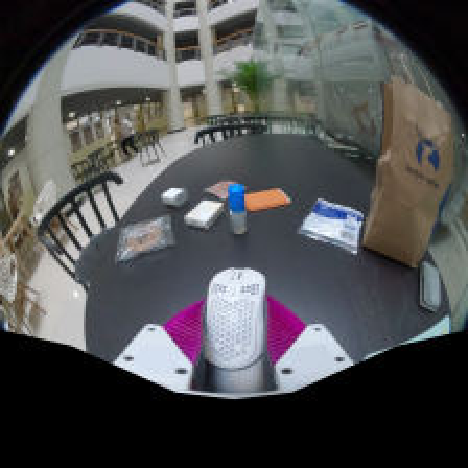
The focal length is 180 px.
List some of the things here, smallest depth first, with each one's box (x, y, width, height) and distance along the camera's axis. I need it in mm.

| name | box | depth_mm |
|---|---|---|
| blue capped bottle | [228, 184, 19, 50] | 262 |
| blue white plastic packet | [299, 198, 65, 55] | 296 |
| clear plastic food package | [115, 215, 61, 46] | 310 |
| small white case | [184, 201, 40, 29] | 326 |
| orange rectangular case | [244, 188, 46, 23] | 375 |
| small white case | [161, 188, 27, 19] | 386 |
| clear plastic food package | [205, 180, 33, 21] | 439 |

